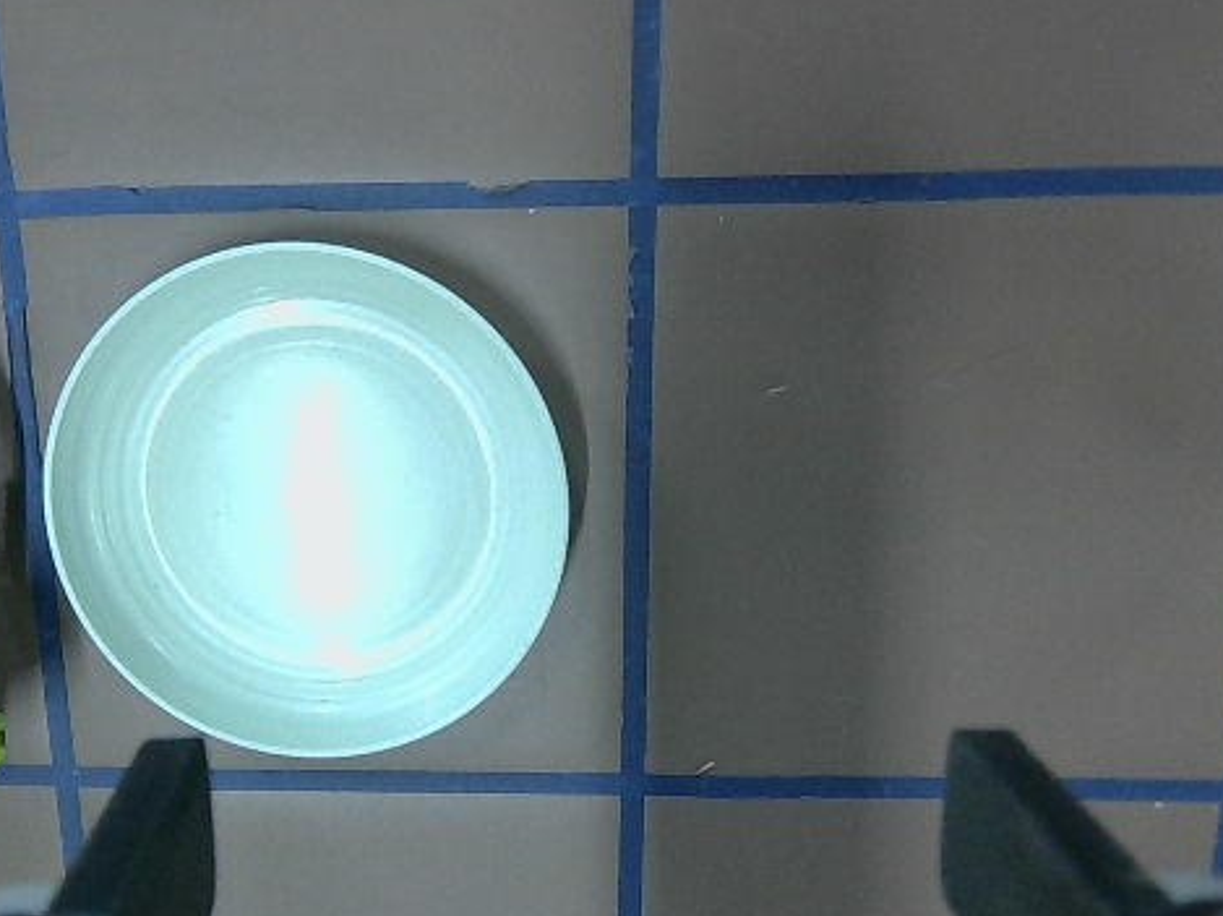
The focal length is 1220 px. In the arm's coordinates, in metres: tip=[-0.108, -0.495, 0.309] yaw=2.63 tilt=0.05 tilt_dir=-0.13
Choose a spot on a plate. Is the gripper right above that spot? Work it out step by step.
Plate: pixel (306, 504)
Going straight down, the gripper lands at: (574, 382)
Error right in the picture ≈ -0.103 m
Error up in the picture ≈ -0.045 m
Picture right, in the arm's axes = (cos(yaw), sin(yaw)) = (cos(2.63), sin(2.63)) = (-0.872, 0.490)
Picture up, in the arm's axes = (-sin(yaw), cos(yaw)) = (-0.490, -0.872)
Move = error right * picture right + error up * picture up = -0.103 * (-0.872, 0.490) + (-0.045) * (-0.490, -0.872) = (0.112, -0.011) m
Goal = tip + move = (-0.108, -0.495) + (0.112, -0.011) = (0.004, -0.506) m
Length of the move = sqrt(0.112^2 + (-0.011)^2) = 0.113 m
Lined up (within 0.02 m)? 0.113 >= 0.02, so no
